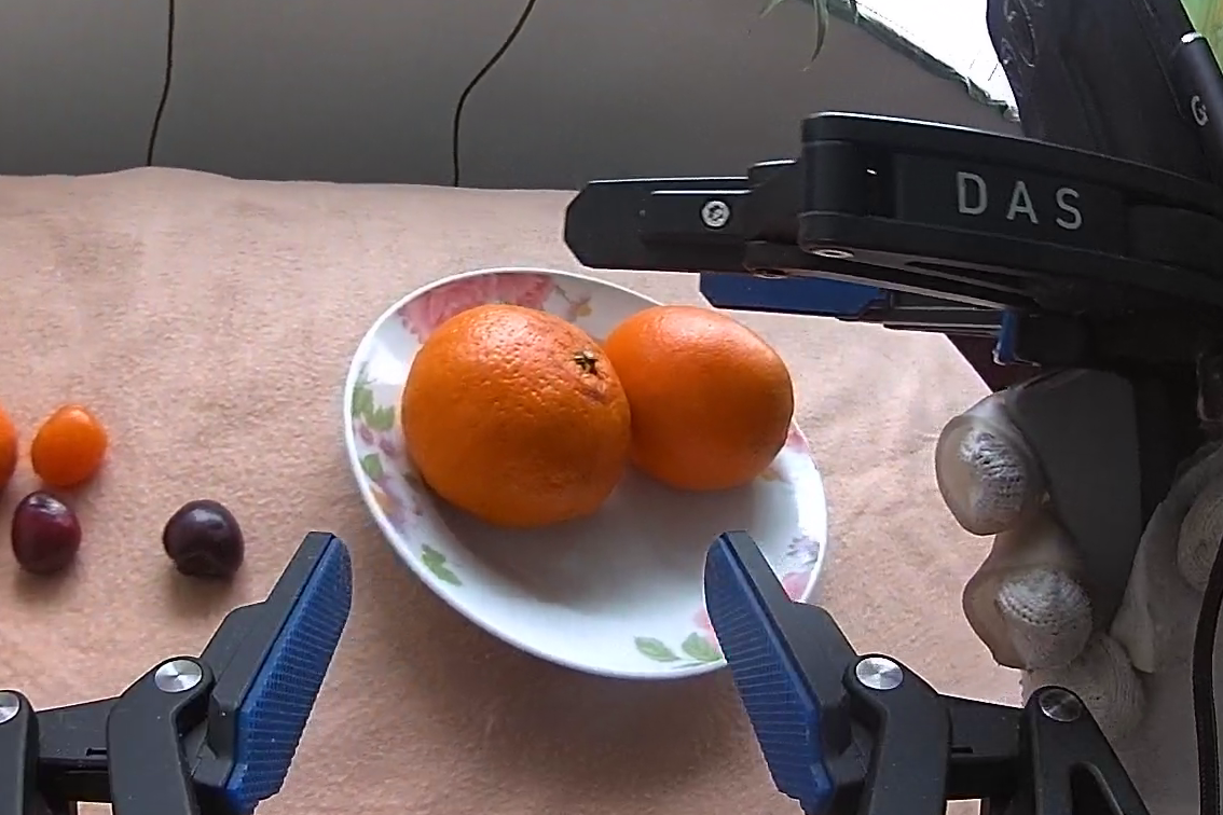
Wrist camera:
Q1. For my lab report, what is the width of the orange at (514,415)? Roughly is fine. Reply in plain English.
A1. The span of the orange at (514,415) from edge to edge is 7 cm.

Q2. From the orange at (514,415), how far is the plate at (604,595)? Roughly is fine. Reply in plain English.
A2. The real-world distance between the orange at (514,415) and the plate at (604,595) is approximately 7 cm.

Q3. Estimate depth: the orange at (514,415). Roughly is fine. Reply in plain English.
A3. The z-distance from the camera to the orange at (514,415) is 18 cm.

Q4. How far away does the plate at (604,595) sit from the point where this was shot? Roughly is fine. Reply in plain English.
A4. The depth of the plate at (604,595) is 20 cm.

